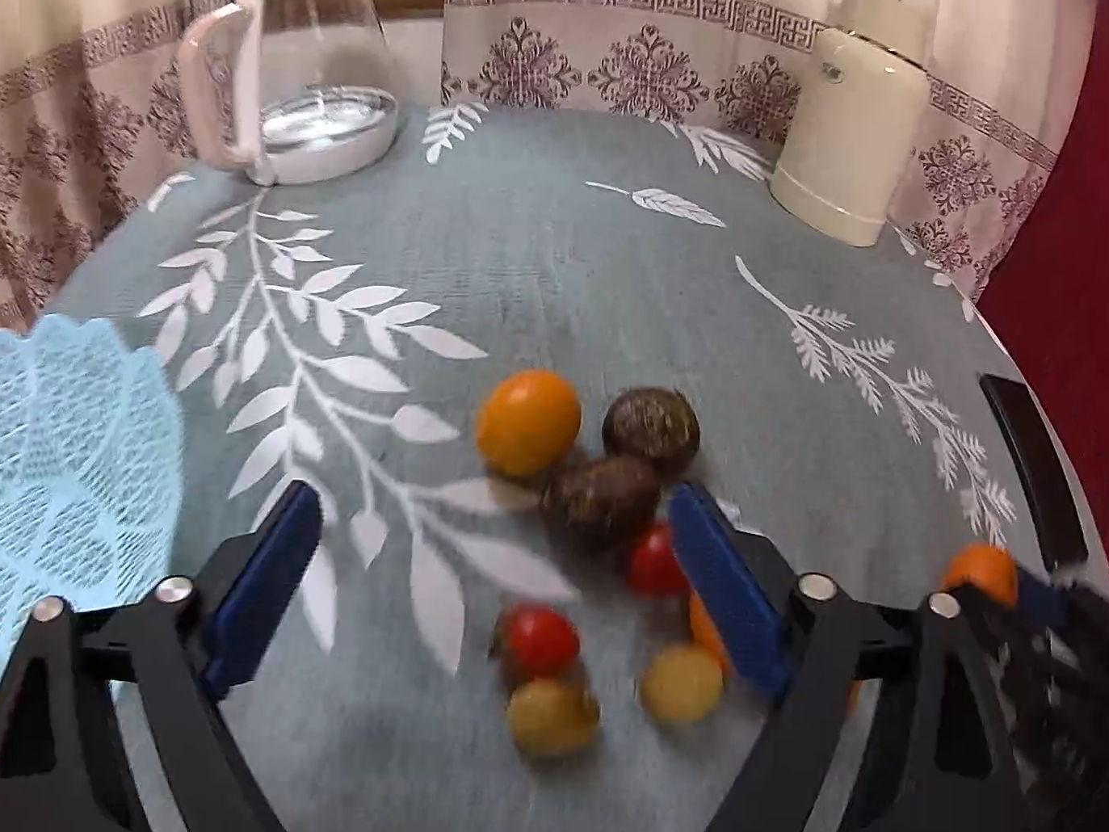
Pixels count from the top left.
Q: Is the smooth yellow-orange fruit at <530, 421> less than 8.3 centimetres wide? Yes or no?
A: yes
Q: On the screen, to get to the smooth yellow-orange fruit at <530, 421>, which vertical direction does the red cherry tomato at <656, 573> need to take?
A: up
